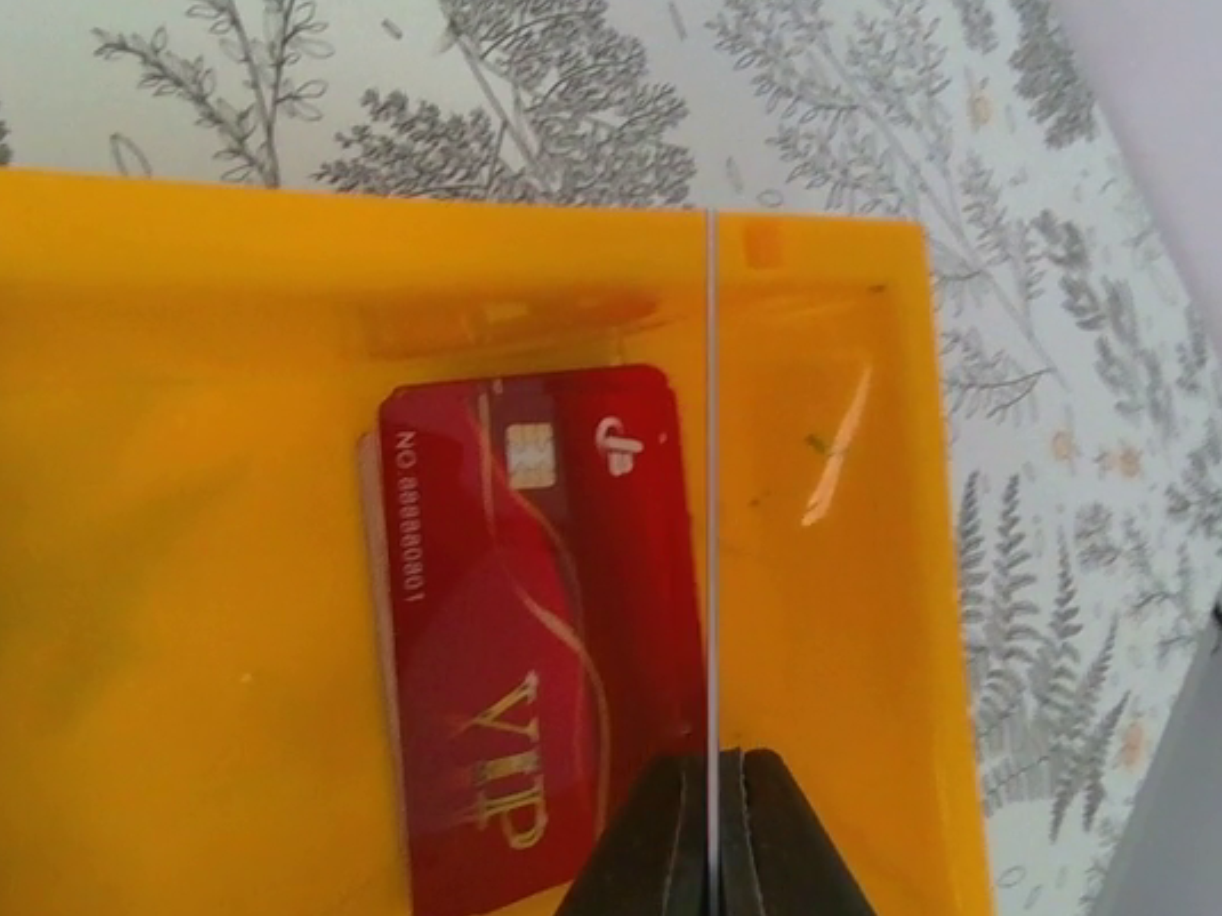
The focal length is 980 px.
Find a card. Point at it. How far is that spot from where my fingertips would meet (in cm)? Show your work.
Where the fingertips would meet: pixel (725, 803), depth ≈ 9.5 cm
Card: pixel (521, 467), depth ≈ 16.1 cm
Ahead = object depth − fingertip depth = 16.1 − 9.5 = 6.6 cm
Right of the fingertips ≈ -3.2 cm
Down from the fingertips ≈ -3.2 cm
Distance = √(ahead² + right² + down²) = √(6.6² + (-3.2)² + (-3.2)²) = 8.0 cm
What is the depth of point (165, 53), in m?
0.158
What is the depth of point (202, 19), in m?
0.162
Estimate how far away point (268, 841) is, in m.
0.161
